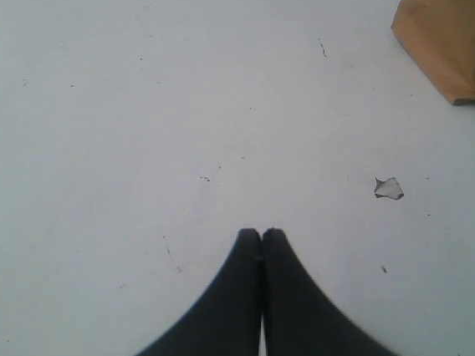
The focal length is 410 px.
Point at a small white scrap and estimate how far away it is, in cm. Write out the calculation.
Pixel: (390, 188)
Endpoints: (375, 188), (400, 188)
Size in the image = 400 − 375 = 25 px
Actual size ≈ 1.8 cm
Distance from the camera = focal length × actual size ÷ size in the image = 410 × 1.8 ÷ 25 = 29.5 cm
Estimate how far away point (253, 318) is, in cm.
7.8
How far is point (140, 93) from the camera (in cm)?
39.8
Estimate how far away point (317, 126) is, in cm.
34.5
